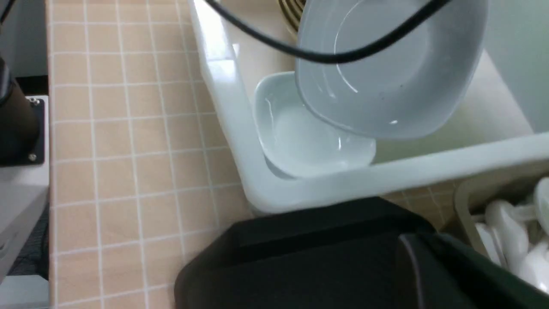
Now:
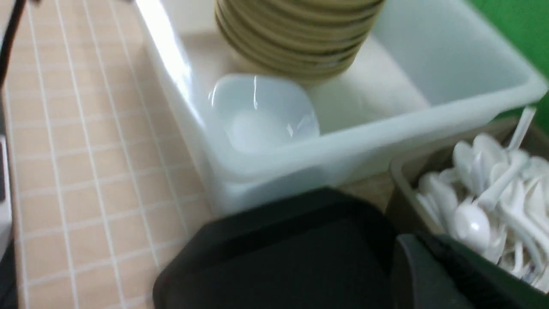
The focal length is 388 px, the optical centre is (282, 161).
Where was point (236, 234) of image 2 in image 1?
[266, 240]
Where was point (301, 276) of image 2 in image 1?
[328, 291]
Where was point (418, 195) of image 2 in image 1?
[478, 225]
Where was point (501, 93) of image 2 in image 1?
out of view
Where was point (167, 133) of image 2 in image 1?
[212, 107]
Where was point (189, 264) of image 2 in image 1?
[213, 264]
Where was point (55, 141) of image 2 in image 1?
[98, 105]
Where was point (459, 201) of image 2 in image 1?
[530, 246]
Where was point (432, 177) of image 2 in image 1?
[503, 209]
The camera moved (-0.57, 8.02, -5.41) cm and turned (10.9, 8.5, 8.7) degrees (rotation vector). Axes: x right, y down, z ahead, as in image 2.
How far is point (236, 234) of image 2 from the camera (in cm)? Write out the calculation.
Match in image 1: (266, 240)
Lens distortion: small
Corrected for the turn = (266, 240) rotated by (-10.9, -8.5, -8.7) degrees = (224, 329)
Disparity in y = 329 − 234 = 95 px
Pixels from centre = 329 − 161 = 168 px
Depth = (focal length × move down − pixels from centre × move ahead) / disparity = (388 × 8.02 − 168 × (-5.41)) / 95 = (3111.76 − (-908.88)) / 95 = 4020.64 / 95 = 42.3 cm
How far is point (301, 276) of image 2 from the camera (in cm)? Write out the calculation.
Match in image 1: (328, 291)
Lens distortion: small
Corrected for the turn = (328, 291) rotated by (-10.9, -8.5, -8.7) degrees = (298, 373)
Disparity in y = 373 − 276 = 97 px
Pixels from centre = 373 − 161 = 212 px
Depth = (focal length × move down − pixels from centre × move ahead) / disparity = (388 × 8.02 − 212 × (-5.41)) / 97 = (3111.76 − (-1146.92)) / 97 = 4258.68 / 97 = 43.9 cm
